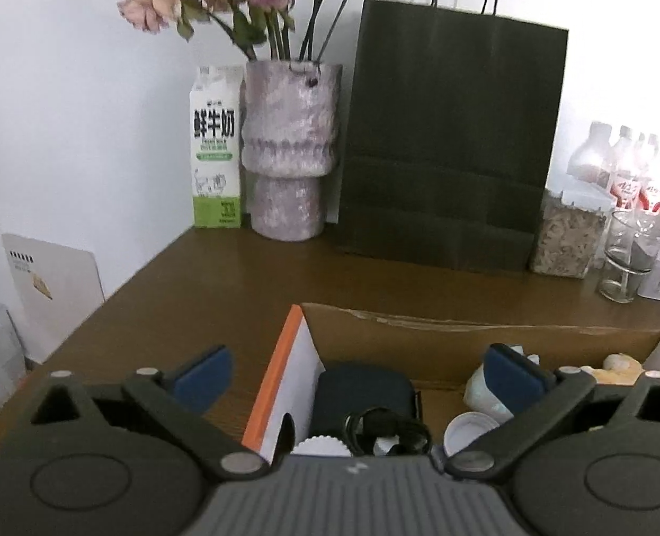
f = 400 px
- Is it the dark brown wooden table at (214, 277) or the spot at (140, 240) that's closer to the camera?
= dark brown wooden table at (214, 277)
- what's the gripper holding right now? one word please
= nothing
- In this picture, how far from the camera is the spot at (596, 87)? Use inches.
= 17.4
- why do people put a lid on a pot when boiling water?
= the lid traps heat and steam, so the water boils faster.
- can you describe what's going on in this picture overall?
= a two-fingered gripper is in front of a dark brown wooden surface with an open cardboard box full of assorted items. behind the box there's a milk carton, a textured vase with flowers, a big black paper bag, and some clear bottles and containers against a white wall.
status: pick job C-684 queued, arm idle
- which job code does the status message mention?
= the job code is C-684.
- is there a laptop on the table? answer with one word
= no
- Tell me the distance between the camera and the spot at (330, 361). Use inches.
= 12.0
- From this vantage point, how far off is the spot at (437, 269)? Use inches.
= 19.7
